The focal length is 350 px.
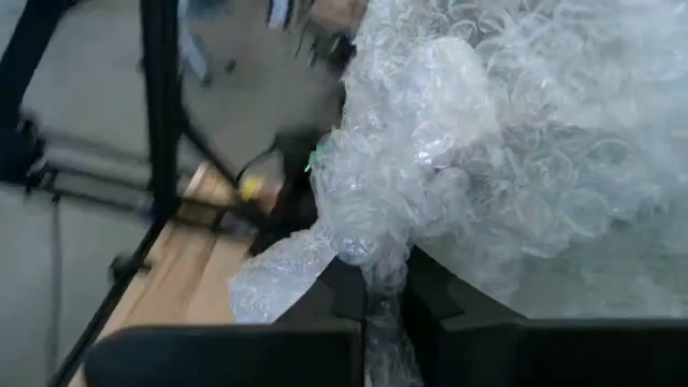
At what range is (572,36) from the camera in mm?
104

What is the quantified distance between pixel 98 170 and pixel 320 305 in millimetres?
753

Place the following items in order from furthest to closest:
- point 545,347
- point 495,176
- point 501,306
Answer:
1. point 495,176
2. point 501,306
3. point 545,347

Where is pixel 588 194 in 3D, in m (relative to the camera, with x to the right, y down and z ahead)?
(0.073, 0.000, 0.102)

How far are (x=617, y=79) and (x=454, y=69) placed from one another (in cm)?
5.2

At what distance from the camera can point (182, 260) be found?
1.935 feet

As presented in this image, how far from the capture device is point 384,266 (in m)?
0.085

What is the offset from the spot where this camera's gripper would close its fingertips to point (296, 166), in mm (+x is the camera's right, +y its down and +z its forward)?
(-70, -55, 349)

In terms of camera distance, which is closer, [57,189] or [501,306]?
[501,306]

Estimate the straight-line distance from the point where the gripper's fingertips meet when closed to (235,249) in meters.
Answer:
0.574

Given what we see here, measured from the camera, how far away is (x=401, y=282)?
78mm

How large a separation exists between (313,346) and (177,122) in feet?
1.748

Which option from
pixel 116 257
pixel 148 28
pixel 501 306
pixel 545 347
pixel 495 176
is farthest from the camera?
pixel 116 257

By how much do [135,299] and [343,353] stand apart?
1.940 ft

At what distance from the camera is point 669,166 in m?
0.104

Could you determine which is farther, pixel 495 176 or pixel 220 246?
pixel 220 246

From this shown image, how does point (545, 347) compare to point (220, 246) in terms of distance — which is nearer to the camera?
point (545, 347)

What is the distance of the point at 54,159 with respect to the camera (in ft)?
2.076

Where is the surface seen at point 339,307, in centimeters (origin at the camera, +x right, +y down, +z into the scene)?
(0.0, 2.0, 6.2)

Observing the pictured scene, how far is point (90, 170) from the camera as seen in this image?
0.649 m

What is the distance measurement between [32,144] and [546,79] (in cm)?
70.5

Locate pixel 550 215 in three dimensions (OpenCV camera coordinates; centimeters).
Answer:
(6.2, 0.6, 10.2)

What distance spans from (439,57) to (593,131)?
0.051 meters

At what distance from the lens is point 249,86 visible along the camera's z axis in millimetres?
2751

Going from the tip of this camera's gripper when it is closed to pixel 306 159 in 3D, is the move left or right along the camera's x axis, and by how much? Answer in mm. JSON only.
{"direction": "left", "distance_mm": 55}

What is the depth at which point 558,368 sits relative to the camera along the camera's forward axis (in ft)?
0.114

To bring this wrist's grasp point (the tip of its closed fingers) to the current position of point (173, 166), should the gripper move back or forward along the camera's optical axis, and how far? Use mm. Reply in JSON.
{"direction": "forward", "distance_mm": 439}
